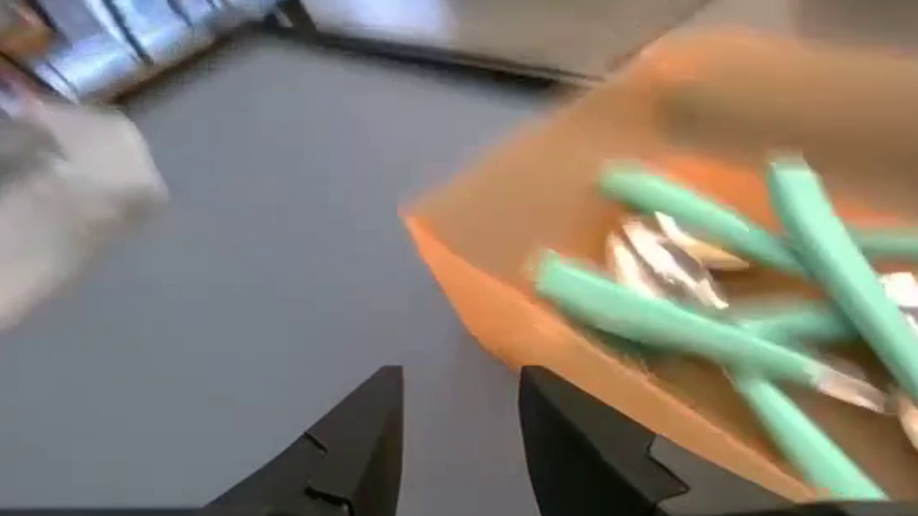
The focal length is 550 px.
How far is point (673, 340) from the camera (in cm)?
20.7
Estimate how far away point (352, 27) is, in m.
0.589
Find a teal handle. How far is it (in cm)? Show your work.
Position in the image: (839, 268)
Endpoints: (835, 300), (876, 274)
Apparent size = sqrt((876 - 835)**2 + (300 - 274)**2) = 49 px
True size ~ 1.7 cm
Depth = focal length * true size / apparent size = 550 * 1.7 / 49 = 19.1 cm
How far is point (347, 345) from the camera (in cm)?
27.7
